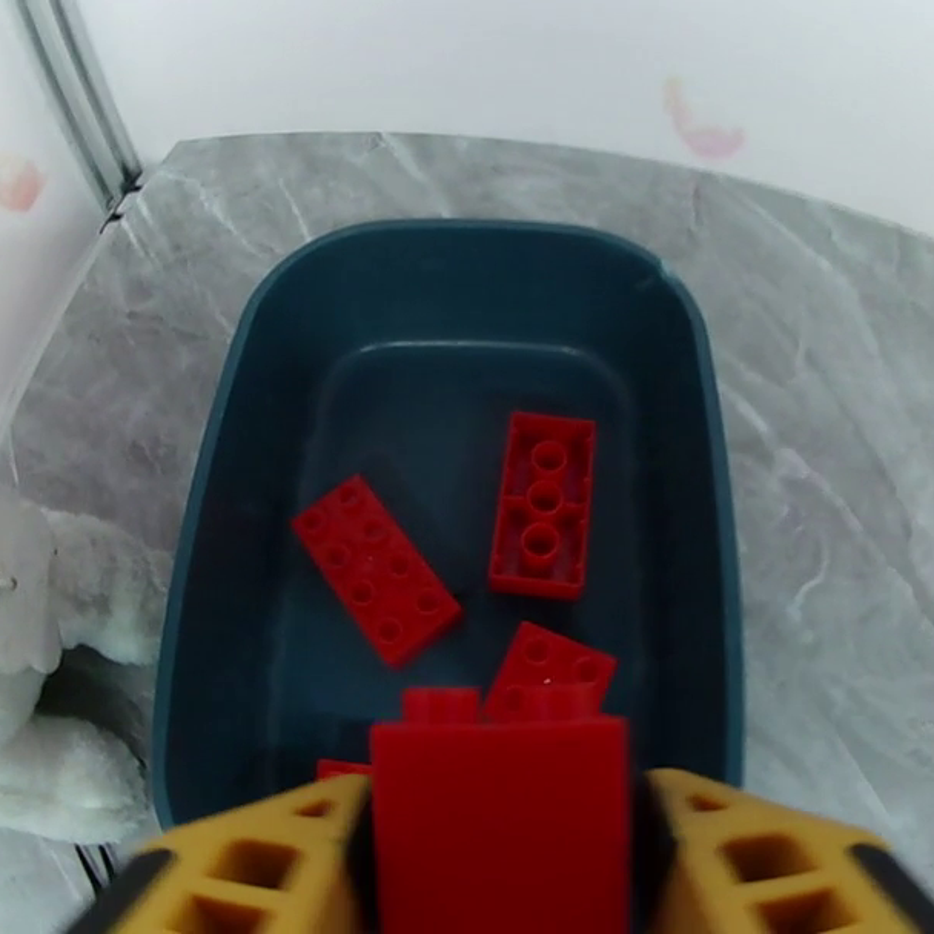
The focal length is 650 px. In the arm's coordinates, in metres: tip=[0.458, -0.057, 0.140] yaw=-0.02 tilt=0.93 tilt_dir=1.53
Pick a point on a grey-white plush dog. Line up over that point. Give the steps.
Grey-white plush dog: pixel (22, 581)
Going straight down, the gripper lands at: (528, 798)
Offset right in the picture ≈ -0.147 m
Offset up in the picture ≈ 0.040 m
Picture right, in the arm's axes = (cos(yaw), sin(yaw)) = (cos(-0.02), sin(-0.02)) = (1.000, -0.020)
Picture up, in the arm's axes = (-sin(yaw), cos(yaw)) = (0.020, 1.000)
Move = offset right × picture right + offset up × picture up = -0.147 × (1.000, -0.020) + 0.040 × (0.020, 1.000) = (-0.146, 0.043) m
New position = tip + move = (0.458, -0.057) + (-0.146, 0.043) = (0.312, -0.014) m
Length of the move = √((-0.146)² + 0.043²) = 0.152 m
Lined up before the move (within 0.02 m)? 0.152 ≥ 0.02, so no
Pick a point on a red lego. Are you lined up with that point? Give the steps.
Red lego: pixel (367, 559)
Going straight down, the gripper lands at: (528, 798)
Offset right in the picture ≈ -0.050 m
Offset up in the picture ≈ 0.075 m
Picture right, in the arm's axes = (cos(yaw), sin(yaw)) = (cos(-0.02), sin(-0.02)) = (1.000, -0.020)
Picture up, in the arm's axes = (-sin(yaw), cos(yaw)) = (0.020, 1.000)
Move = offset right × picture right + offset up × picture up = -0.050 × (1.000, -0.020) + 0.075 × (0.020, 1.000) = (-0.049, 0.076) m
New position = tip + move = (0.458, -0.057) + (-0.049, 0.076) = (0.409, 0.019) m
Length of the move = √((-0.049)² + 0.076²) = 0.090 m
Lined up (within 0.02 m)? 0.090 ≥ 0.02, so no
